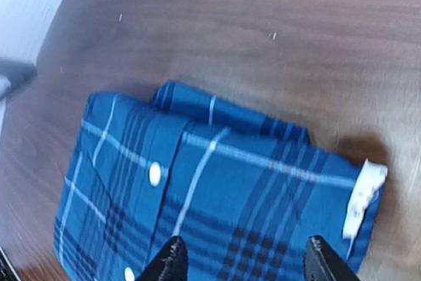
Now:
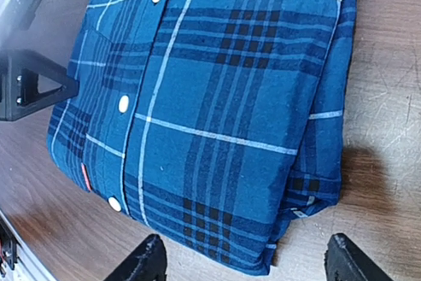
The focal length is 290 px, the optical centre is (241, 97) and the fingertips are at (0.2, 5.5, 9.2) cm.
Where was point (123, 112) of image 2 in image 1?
out of view
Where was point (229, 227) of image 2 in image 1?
out of view
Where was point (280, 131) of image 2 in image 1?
out of view
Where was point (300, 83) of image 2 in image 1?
out of view
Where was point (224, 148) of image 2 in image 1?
out of view
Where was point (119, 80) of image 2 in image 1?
[123, 251]
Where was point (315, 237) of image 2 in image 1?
out of view
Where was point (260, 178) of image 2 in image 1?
out of view
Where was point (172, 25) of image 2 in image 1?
[172, 220]
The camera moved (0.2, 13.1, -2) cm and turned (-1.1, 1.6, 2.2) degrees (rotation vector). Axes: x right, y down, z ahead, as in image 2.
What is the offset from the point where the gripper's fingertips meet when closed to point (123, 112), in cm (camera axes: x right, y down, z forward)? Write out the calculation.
Match in image 1: out of view, so can't triangulate
Depth by eye ≈ 19.8 cm
Right of the camera ≈ -8.6 cm
Down from the camera ≈ 1.1 cm
Offset = (right, down, depth) - fingertips = (-8.6, 1.1, 19.8) - (0.2, 5.5, 9.2) = (-8.8, -4.4, 10.6) cm
Is that point where the fingertips would close? no
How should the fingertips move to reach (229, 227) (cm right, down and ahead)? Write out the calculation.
Match in image 1: out of view, so can't triangulate
Depth by eye ≈ 15.7 cm
Right of the camera ≈ -0.7 cm
Down from the camera ≈ 7.6 cm
Offset = (right, down, depth) - fingertips = (-0.7, 7.6, 15.7) - (0.2, 5.5, 9.2) = (-0.9, 2.1, 6.5) cm
Is that point where the fingertips would close? no
